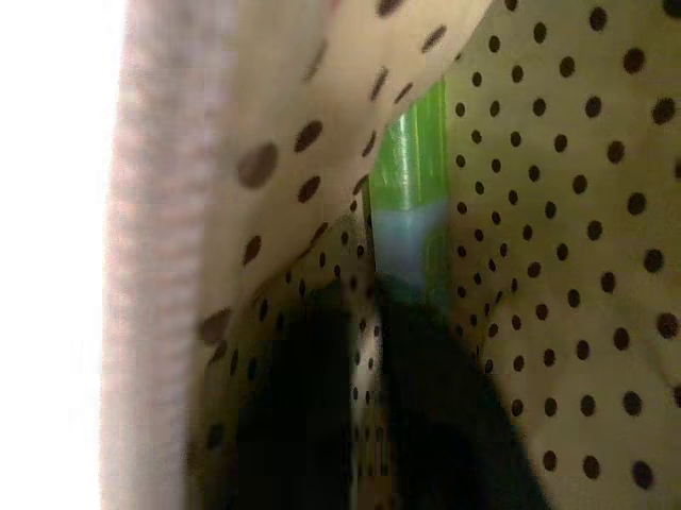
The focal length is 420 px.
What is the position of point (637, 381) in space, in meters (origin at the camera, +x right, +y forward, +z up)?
(0.052, 0.071, -0.022)

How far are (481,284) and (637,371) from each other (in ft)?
0.117

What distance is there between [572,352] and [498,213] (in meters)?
0.034

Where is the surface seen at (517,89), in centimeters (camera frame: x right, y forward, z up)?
(3.8, 8.6, 3.4)

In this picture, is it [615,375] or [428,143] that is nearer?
[615,375]

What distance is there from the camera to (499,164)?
94 millimetres

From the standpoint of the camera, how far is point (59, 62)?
0.160ft

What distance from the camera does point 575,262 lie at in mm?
81

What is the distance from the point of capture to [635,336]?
71 mm

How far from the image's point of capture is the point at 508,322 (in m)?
0.095

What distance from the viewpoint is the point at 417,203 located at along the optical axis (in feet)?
0.328

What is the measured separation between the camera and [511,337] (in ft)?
0.308

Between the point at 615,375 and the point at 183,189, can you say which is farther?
the point at 615,375

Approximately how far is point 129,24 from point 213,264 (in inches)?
1.18

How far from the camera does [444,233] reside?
103 mm

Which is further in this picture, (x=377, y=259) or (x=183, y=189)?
(x=377, y=259)

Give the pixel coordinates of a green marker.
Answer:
(410, 191)
